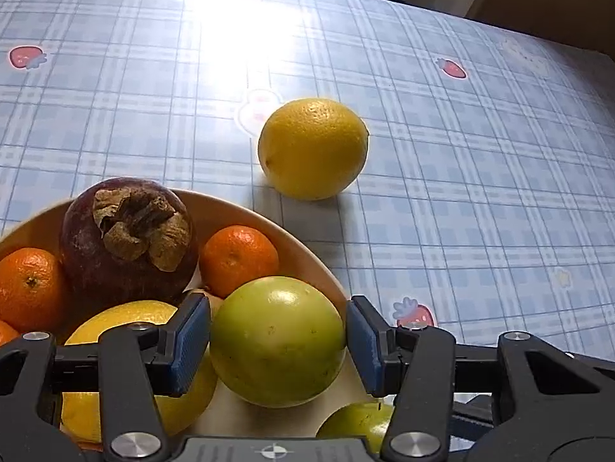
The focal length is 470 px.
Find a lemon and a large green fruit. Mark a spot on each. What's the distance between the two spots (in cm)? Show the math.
Lemon: at (311, 147), depth ≈ 23.8 cm
Large green fruit: at (276, 333), depth ≈ 13.9 cm
Difference across the image ≈ 6.8 cm
Depth difference = 23.8 - 13.9 = 9.9 cm
Distance = √(difference across the image² + depth difference²) = √(6.8² + 9.9²) = 12.0 cm
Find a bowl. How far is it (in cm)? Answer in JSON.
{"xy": [230, 417], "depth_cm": 19.4}
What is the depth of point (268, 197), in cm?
27.3
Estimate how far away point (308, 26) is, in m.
0.383
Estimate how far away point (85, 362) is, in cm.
9.2
